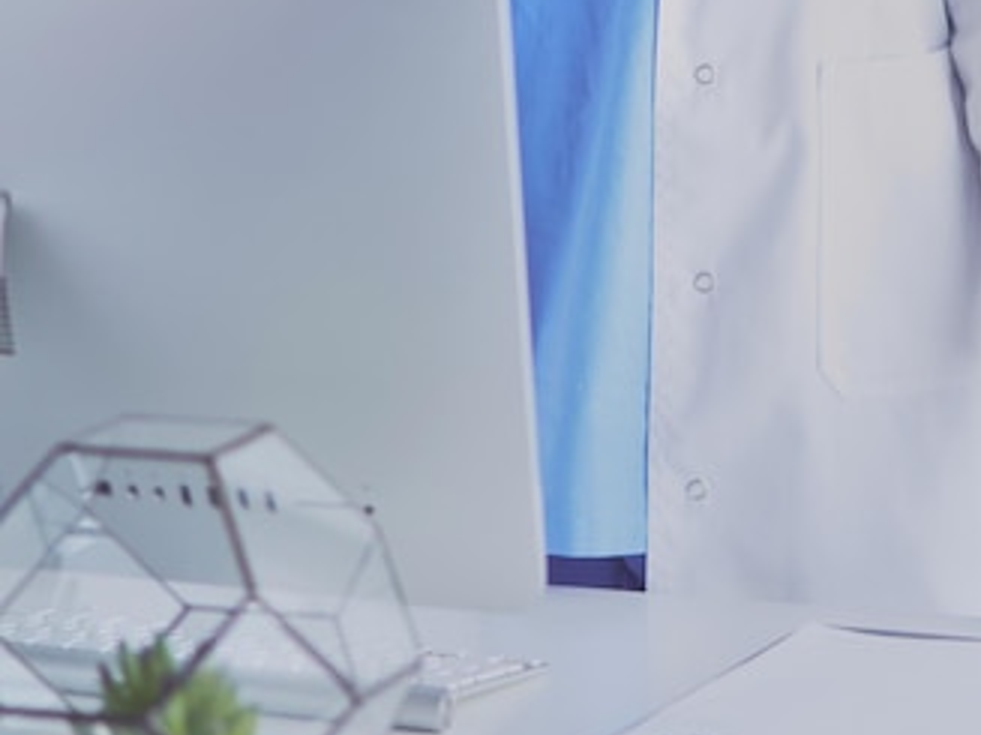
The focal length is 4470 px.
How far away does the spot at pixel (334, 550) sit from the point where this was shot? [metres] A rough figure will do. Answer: 1.7
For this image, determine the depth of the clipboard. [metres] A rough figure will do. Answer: 1.9
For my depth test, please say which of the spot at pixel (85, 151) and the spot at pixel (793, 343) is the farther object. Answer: spot at pixel (793, 343)
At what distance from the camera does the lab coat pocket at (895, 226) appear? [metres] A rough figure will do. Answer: 2.4
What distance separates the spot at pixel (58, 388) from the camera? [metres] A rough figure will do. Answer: 1.9
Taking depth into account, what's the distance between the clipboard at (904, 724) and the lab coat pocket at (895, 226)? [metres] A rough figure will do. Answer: 0.5
